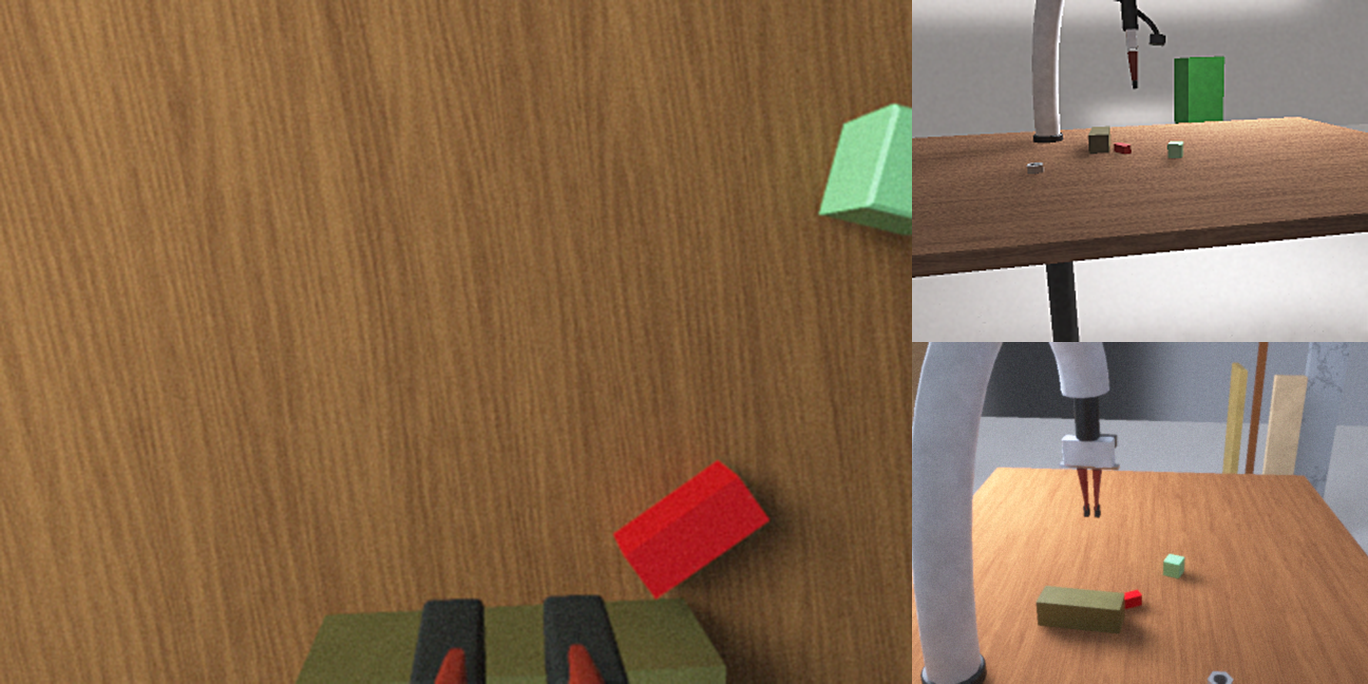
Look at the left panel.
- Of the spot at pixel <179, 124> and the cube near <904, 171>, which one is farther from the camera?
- Looks like the spot at pixel <179, 124>.
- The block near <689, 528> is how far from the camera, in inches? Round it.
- It's 10 in away.
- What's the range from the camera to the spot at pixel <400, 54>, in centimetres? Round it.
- About 25 cm.
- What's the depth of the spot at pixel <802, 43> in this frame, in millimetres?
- Approximately 246 mm.
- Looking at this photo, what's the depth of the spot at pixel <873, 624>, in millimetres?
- I'd estimate 268 mm.
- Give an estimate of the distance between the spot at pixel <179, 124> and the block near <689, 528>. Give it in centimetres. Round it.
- Just about 24 cm.
